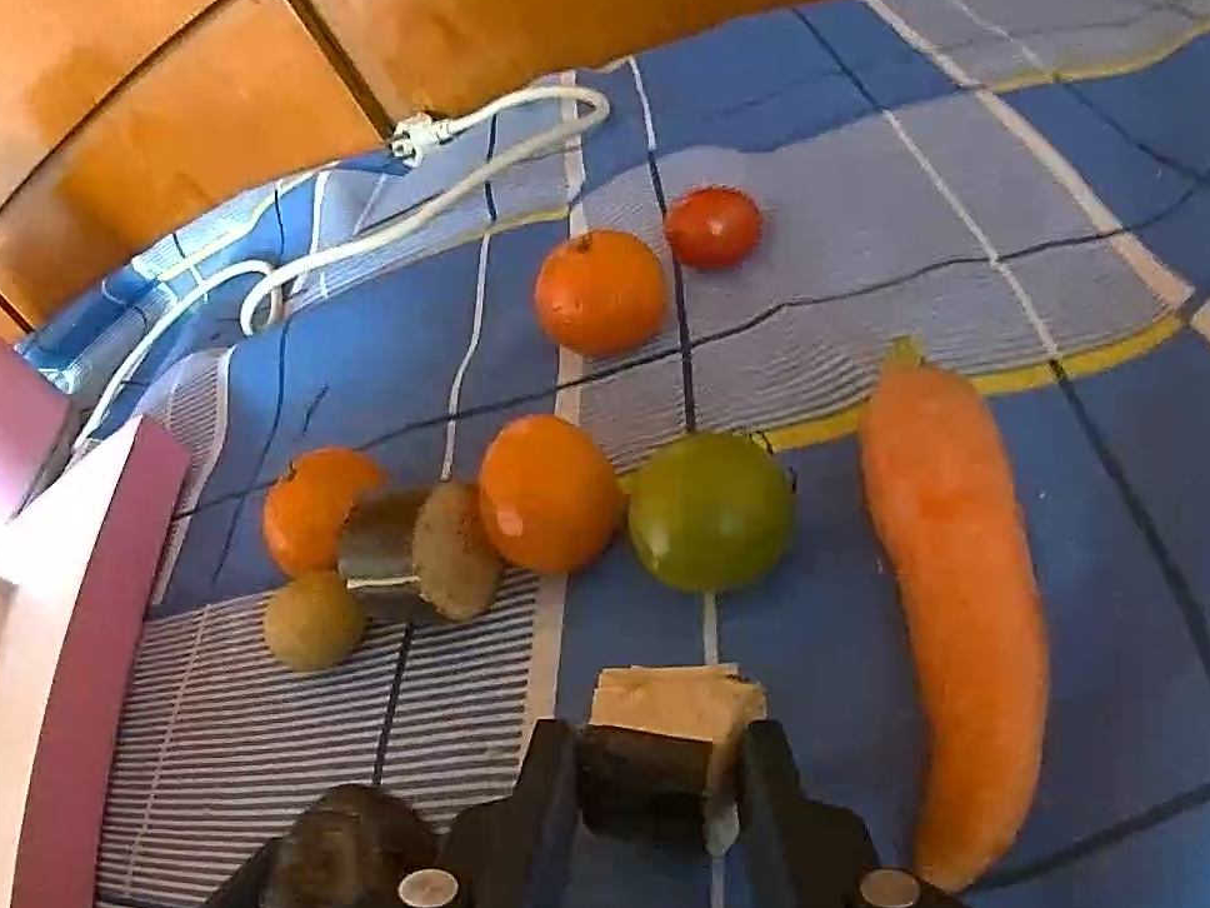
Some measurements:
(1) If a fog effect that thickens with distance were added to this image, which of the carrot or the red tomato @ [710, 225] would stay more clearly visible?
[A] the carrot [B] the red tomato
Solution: [A] the carrot
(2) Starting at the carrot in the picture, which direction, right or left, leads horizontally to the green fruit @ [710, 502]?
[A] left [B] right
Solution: [A] left
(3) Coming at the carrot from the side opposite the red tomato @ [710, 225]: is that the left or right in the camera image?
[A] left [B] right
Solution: [B] right
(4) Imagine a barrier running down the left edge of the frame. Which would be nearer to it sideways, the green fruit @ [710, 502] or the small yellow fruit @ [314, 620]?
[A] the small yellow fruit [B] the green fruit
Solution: [A] the small yellow fruit
